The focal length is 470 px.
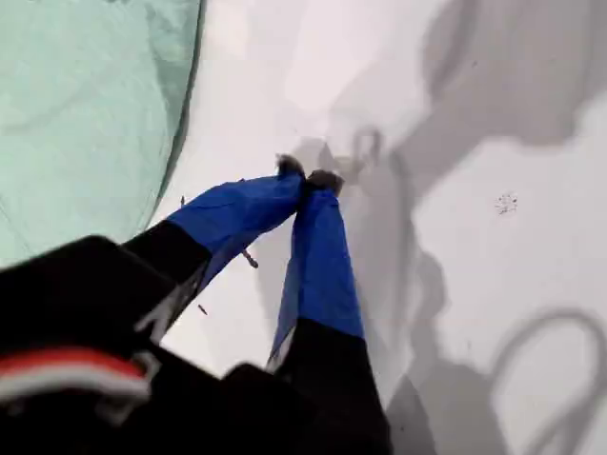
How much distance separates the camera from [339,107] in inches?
7.08

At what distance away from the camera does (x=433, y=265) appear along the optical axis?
0.170 m

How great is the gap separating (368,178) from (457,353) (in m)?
0.072

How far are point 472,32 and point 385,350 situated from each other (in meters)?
0.118

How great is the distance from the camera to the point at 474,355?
168 millimetres

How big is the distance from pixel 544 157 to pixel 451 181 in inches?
1.15

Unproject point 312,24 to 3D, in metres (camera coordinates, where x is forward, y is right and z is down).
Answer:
(0.182, 0.003, -0.079)

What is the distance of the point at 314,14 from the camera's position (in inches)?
7.16

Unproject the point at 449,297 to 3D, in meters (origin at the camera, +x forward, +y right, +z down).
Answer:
(0.169, 0.053, 0.025)

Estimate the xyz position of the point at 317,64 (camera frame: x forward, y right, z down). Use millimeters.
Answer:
(182, 6, -64)

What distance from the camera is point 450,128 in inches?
6.37

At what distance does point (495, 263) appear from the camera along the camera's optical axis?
16.0cm

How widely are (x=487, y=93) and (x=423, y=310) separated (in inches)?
3.12

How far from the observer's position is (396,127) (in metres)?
0.171

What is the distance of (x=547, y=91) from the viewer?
0.149m

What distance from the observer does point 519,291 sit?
0.524 feet

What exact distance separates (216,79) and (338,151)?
0.222 ft

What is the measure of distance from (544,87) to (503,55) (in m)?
0.016
